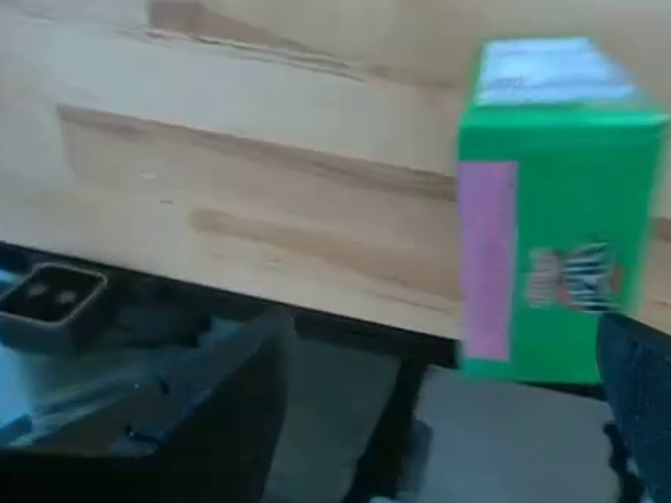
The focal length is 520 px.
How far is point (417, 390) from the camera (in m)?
0.301
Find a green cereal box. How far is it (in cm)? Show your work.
Position in the image: (559, 215)
Opposite edges: (458, 210), (652, 210)
Span in the image = 652 − 458 = 194 px
Actual span ≈ 4.0 cm
Distance = focal length × actual span / span in the image = 520 × 4.0 / 194 = 10.7 cm
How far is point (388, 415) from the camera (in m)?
0.302
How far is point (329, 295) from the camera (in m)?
0.289
